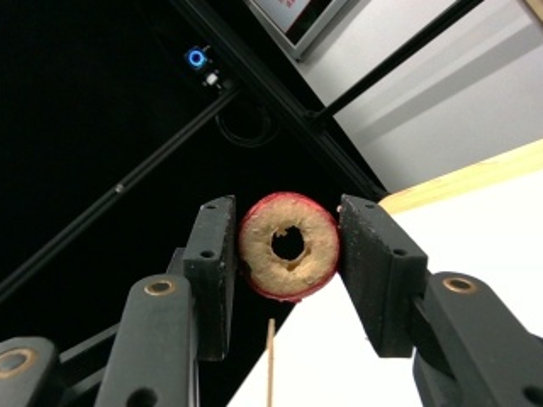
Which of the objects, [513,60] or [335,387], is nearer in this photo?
[335,387]

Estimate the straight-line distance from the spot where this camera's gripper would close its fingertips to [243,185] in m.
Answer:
1.290

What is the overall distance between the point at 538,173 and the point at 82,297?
111.8 cm

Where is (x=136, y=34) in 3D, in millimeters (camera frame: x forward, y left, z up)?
(1309, 488, 612)

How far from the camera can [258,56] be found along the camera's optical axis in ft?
4.905

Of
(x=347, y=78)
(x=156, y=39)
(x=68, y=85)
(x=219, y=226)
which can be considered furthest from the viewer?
(x=347, y=78)

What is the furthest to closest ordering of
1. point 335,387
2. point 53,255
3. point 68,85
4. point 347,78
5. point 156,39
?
point 347,78 → point 156,39 → point 68,85 → point 53,255 → point 335,387

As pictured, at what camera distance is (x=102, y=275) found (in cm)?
110.0

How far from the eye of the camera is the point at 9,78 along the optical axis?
3.526 feet

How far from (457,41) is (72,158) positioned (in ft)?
4.479

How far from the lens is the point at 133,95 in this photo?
4.117 feet

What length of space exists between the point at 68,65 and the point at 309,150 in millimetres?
899

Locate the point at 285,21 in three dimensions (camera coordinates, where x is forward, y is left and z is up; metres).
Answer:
(1.624, -0.063, 0.805)

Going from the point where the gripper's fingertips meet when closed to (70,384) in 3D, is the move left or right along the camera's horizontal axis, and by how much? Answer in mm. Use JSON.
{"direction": "left", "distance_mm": 36}

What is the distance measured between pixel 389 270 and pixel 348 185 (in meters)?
1.478

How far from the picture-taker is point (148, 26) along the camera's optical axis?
133.8 cm

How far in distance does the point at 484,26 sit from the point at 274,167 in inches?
33.93

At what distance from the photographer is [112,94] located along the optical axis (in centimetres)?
122.0

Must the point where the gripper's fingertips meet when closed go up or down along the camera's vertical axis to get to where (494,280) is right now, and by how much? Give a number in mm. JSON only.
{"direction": "down", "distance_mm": 55}

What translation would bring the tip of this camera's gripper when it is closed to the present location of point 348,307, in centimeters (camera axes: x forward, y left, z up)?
(31.9, -8.5, -11.5)

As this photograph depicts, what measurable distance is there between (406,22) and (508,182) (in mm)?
1179

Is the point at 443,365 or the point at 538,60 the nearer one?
the point at 443,365

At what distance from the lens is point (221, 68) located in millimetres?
1411

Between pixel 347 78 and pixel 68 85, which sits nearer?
pixel 68 85

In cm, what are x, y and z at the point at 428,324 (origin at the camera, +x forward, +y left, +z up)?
(6.6, -2.8, -2.1)

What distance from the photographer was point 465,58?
4.406 ft

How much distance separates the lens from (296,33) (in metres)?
1.626
